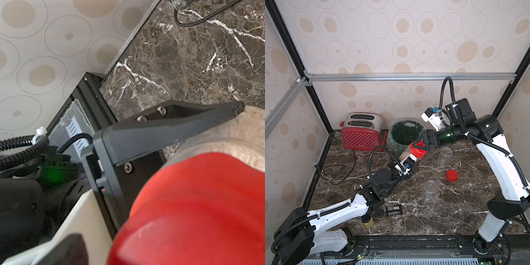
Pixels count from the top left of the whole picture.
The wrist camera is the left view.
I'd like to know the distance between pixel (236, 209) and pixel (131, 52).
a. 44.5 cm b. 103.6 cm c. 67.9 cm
c
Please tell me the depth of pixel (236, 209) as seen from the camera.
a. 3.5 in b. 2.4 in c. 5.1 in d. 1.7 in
a
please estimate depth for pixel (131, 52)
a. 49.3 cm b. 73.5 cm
b
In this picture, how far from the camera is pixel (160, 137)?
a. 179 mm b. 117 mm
a
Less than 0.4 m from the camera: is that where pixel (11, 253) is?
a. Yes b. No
a
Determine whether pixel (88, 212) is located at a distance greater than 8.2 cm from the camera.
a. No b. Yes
b
